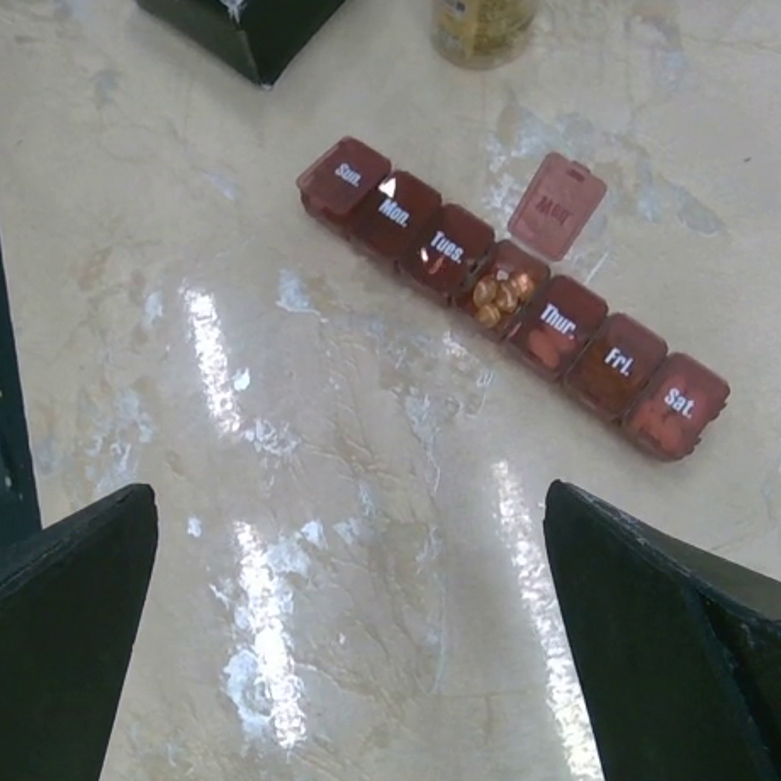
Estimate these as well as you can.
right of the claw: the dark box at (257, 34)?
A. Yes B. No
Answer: B. No
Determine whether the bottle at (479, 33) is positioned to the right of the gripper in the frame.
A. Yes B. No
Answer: A. Yes
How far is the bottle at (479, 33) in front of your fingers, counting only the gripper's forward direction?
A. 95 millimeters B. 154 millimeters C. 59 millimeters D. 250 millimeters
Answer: D. 250 millimeters
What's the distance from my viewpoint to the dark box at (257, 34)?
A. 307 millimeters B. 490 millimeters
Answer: A. 307 millimeters
